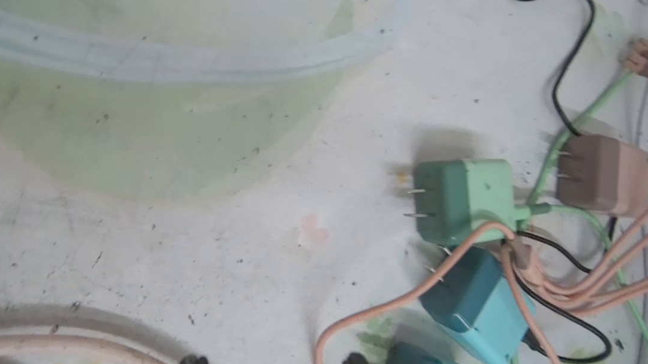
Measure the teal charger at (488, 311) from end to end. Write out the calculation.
Physical size ≈ 5.0 cm
Edge pixels: (448, 271), (519, 343)
Size in pixels = √((519 - 448)² + (343 - 271)²) = 101 px
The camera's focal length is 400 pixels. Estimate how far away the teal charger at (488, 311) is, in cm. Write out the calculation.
Distance from the camera = focal length · physical size / size in pixels = 400 · 5.0 / 101 = 19.8 cm
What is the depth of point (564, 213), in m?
0.26
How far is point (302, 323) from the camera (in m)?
0.20
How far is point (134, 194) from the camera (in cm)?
18.7
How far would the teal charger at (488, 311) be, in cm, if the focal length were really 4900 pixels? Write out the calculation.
Distance from the camera = focal length · physical size / size in pixels = 4900 · 5.0 / 101 = 242.6 cm
